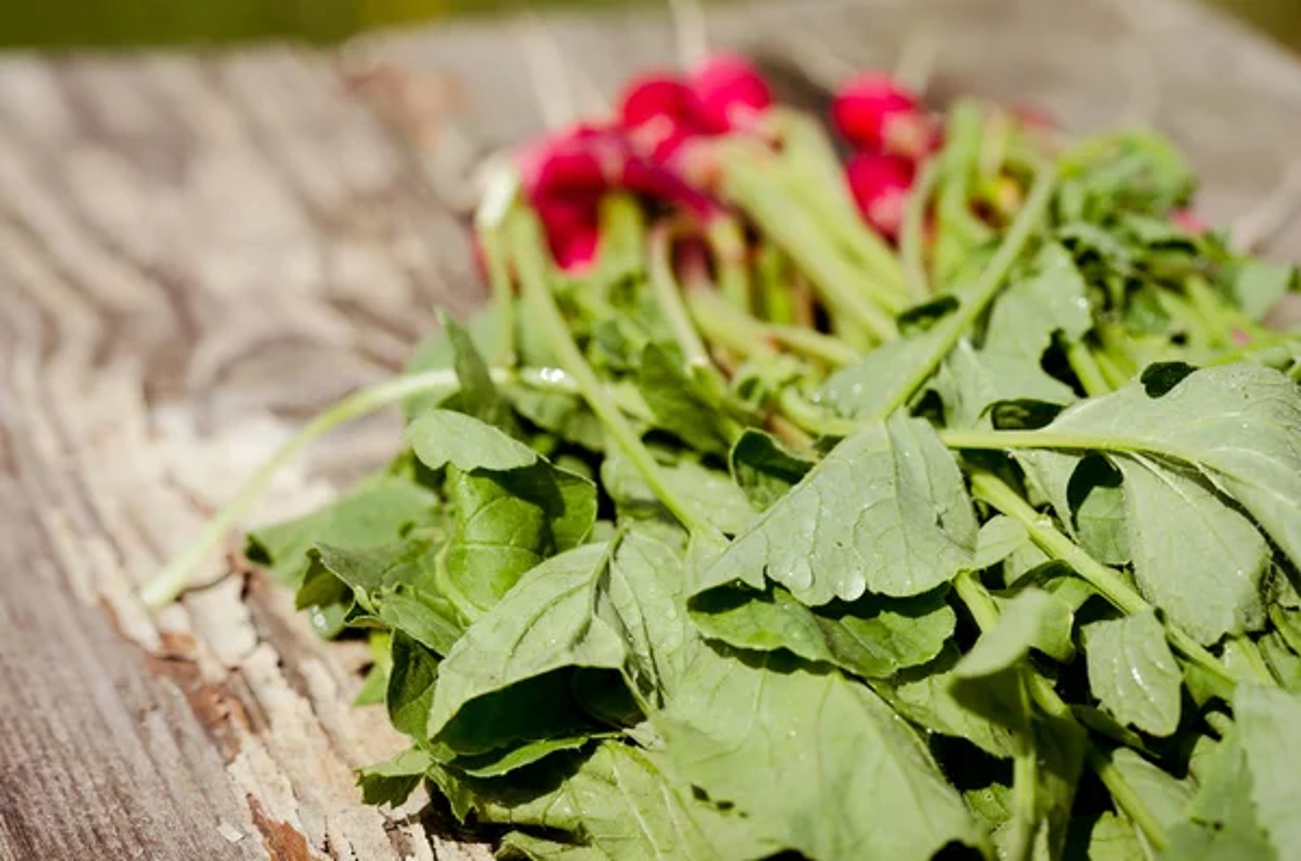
In the comparison between the green leaf at [861, 523] and the green stem at [280, 460], the closer to the camera is the green leaf.
From where the picture was taken, the red radish at [575, 161] is about 469 millimeters away.
The point at [950, 450] appears at a camera distance of 354 millimeters.
